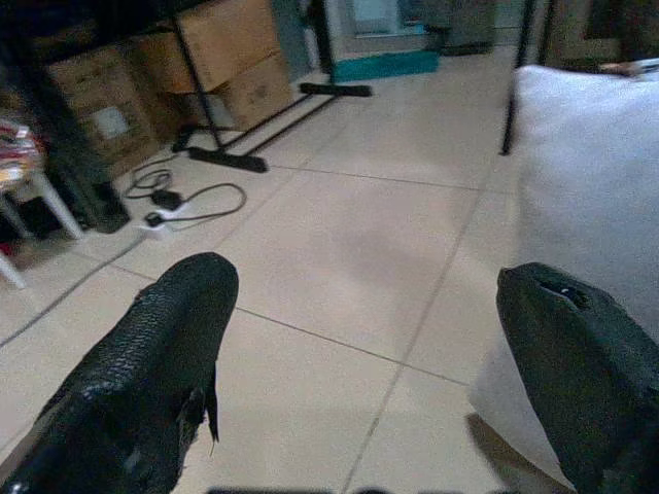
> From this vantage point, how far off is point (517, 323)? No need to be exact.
about 9 cm
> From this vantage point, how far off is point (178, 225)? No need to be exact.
about 116 cm
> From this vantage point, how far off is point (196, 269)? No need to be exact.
about 9 cm
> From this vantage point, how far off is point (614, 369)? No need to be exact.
about 7 cm
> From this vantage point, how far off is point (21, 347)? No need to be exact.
about 90 cm
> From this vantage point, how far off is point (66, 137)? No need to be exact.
about 106 cm
